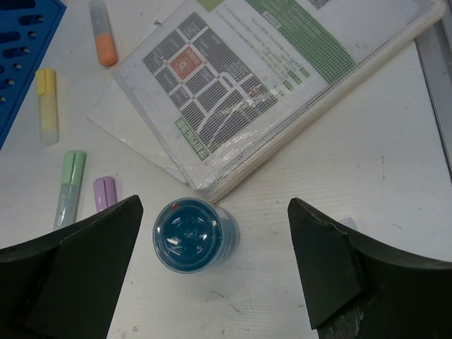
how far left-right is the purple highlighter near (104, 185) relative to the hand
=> Left: 5.5 in
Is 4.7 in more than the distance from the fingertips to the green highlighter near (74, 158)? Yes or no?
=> No
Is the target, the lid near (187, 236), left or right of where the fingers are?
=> Left
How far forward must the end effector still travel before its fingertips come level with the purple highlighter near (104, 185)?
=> 4.5 in
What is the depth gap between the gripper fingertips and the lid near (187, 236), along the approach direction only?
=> 0.9 in
